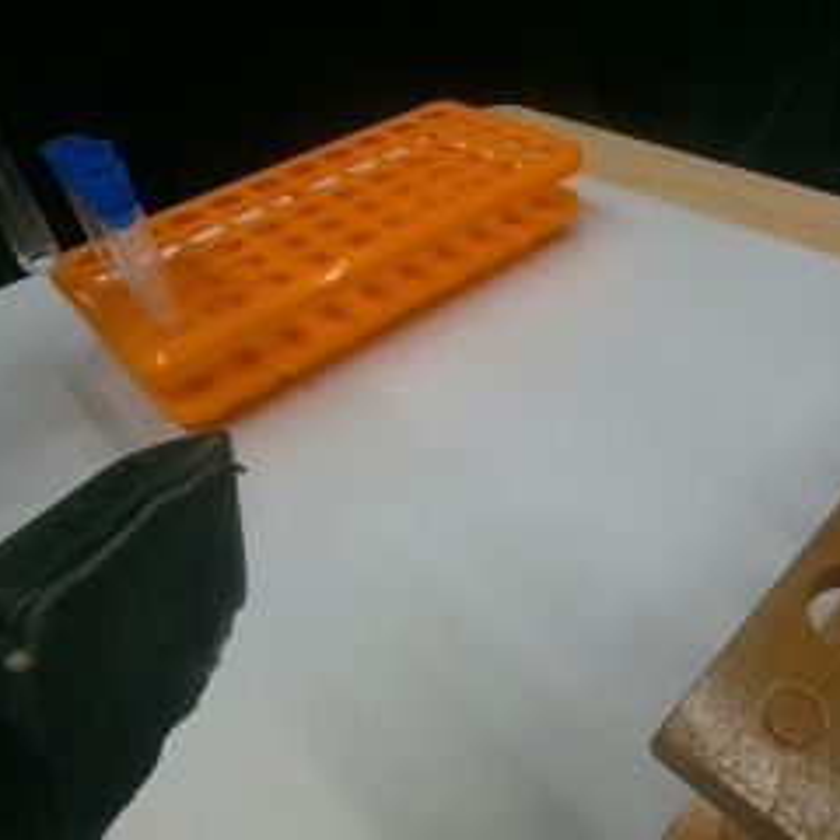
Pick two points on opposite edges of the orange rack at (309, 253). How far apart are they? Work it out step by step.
Physical size ≈ 24.0 cm
Edges: (110, 350), (576, 147)
Size in pixels = √((576 − 110)² + (350 − 147)²) = 508 px
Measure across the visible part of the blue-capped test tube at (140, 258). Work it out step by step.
Physical size ≈ 6.5 cm
Edges: (94, 162), (174, 329)
Size in pixels = √((174 − 94)² + (329 − 162)²) = 185 px
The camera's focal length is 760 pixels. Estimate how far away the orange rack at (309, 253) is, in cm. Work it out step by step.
Depth = focal length × physical size ÷ size in pixels = 760 × 24.0 ÷ 508 = 35.9 cm
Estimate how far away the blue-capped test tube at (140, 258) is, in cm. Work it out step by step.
Depth = focal length × physical size ÷ size in pixels = 760 × 6.5 ÷ 185 = 26.7 cm
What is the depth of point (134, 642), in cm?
6.6
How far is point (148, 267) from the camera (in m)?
0.279
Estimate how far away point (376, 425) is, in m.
0.321
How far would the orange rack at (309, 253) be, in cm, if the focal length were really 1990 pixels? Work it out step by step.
Depth = focal length × physical size ÷ size in pixels = 1990 × 24.0 ÷ 508 = 94.0 cm
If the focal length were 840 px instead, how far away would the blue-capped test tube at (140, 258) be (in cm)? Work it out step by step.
Depth = focal length × physical size ÷ size in pixels = 840 × 6.5 ÷ 185 = 29.5 cm
